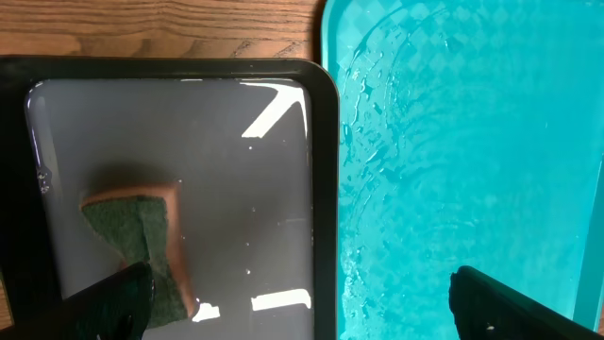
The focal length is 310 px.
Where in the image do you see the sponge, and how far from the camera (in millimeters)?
(142,240), 183 millimeters

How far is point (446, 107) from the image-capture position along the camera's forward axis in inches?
9.53

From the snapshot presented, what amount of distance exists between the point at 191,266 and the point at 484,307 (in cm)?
19.2

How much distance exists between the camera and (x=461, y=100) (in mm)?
244

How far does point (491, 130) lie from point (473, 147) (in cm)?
2.1

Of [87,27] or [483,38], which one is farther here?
[483,38]

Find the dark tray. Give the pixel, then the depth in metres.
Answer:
[236, 170], 0.213 metres

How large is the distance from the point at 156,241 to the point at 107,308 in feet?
0.398

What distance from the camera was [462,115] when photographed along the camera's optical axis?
0.810 ft

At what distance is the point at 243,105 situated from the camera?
205 mm

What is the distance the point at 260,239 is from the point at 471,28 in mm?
227

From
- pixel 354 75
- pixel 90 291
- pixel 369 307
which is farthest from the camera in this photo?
pixel 369 307

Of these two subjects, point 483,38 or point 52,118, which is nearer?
point 52,118

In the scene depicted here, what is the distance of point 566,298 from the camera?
1.048 ft

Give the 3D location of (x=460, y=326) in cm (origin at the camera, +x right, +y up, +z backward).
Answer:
(4.7, -4.6, -9.1)

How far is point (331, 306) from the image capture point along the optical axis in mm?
231

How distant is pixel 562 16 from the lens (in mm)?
250

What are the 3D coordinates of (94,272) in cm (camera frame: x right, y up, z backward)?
(-14.0, -6.8, -20.4)

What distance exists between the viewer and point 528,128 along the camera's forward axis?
10.41 inches
